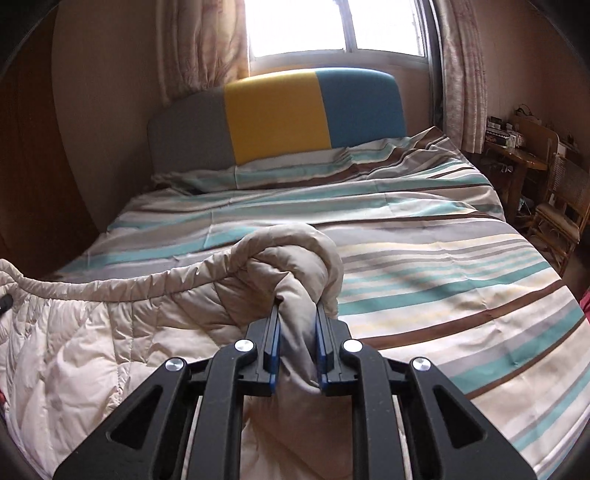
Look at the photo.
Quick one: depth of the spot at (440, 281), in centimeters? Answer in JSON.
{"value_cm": 24.8}

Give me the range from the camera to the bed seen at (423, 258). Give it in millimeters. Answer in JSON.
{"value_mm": 281}

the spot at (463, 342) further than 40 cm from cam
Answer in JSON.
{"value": false}

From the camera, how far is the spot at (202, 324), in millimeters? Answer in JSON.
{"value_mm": 181}

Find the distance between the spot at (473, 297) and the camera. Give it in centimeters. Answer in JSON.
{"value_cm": 21.8}

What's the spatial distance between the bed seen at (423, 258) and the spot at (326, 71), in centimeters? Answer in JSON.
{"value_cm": 86.4}

